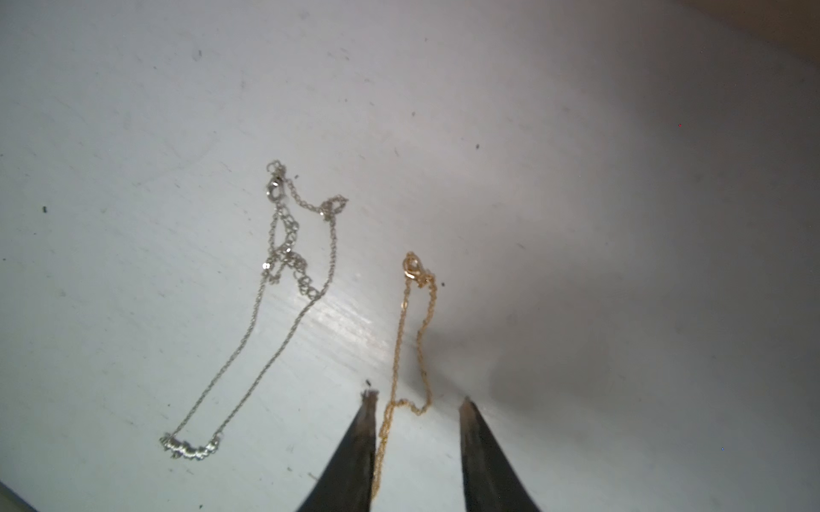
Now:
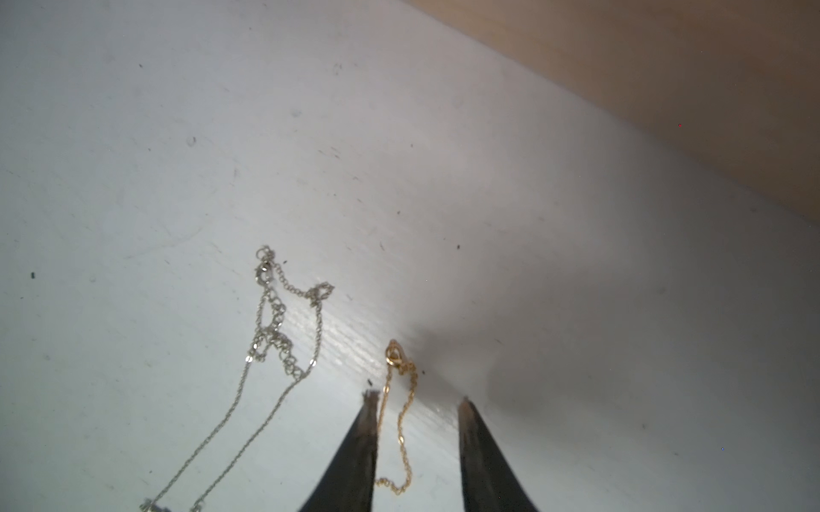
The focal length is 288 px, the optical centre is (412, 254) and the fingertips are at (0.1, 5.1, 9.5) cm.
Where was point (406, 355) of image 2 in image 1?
[424, 267]
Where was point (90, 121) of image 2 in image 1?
[93, 42]
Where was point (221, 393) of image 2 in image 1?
[236, 319]
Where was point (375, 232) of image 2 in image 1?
[389, 137]
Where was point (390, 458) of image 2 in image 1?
[410, 378]
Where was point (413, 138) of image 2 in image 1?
[427, 31]
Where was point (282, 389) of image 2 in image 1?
[297, 311]
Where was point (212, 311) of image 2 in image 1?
[223, 233]
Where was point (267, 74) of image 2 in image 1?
out of view
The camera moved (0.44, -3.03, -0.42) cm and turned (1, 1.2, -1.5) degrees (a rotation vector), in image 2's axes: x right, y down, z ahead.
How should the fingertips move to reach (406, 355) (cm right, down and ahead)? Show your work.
Same point in image 1: (424, 267)
Lens distortion: small
Without the rotation = (424, 267) rotated by (-1, -1.2, 1.5) degrees = (418, 272)
Shift in y = 272 - 355 = -83 px
Pixels from centre = 272 - 254 = 18 px
Depth = (focal length * move down - pixels from centre * move ahead) / shift = (288 * (-3.03) - 18 * (-0.42)) / (-83) = (-872.64 - (-7.56)) / (-83) = -865.08 / (-83) = 10.4 cm
Right of the camera ≈ -0.2 cm
Down from the camera ≈ 3.4 cm
Offset = (right, down, depth) - fingertips = (-0.2, 3.4, 10.4) - (0.1, 5.1, 9.5) = (-0.3, -1.7, 0.9) cm
Would the fingertips close on that exact spot? no
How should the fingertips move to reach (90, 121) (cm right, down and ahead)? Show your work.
Same point in image 1: (93, 42)
Lens distortion: small
Without the rotation = (93, 42) rotated by (-1, -1.2, 1.5) degrees = (89, 36)
Shift in y = 36 - 121 = -85 px
Pixels from centre = 36 - 254 = -218 px
Depth = (focal length * move down - pixels from centre * move ahead) / shift = (288 * (-3.03) - (-218) * (-0.42)) / (-85) = (-872.64 - 91.56) / (-85) = -964.2 / (-85) = 11.3 cm
Right of the camera ≈ -12.7 cm
Down from the camera ≈ -4.9 cm
Offset = (right, down, depth) - fingertips = (-12.7, -4.9, 11.3) - (0.1, 5.1, 9.5) = (-12.8, -10.0, 1.8) cm
Would the fingertips close on that exact spot? no
